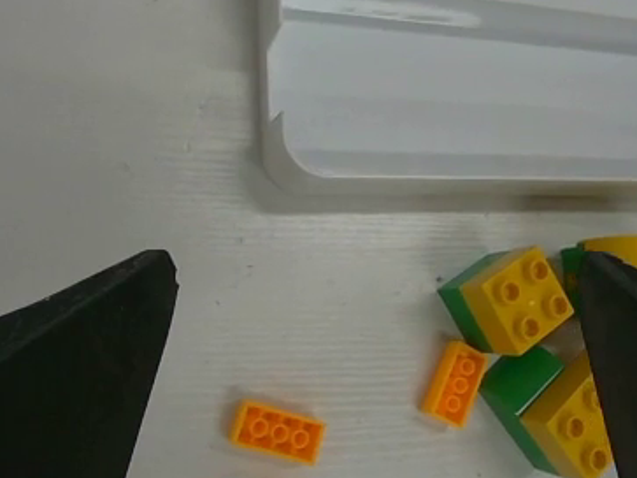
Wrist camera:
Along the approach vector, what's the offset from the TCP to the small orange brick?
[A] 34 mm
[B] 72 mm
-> A
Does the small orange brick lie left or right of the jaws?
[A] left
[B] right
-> B
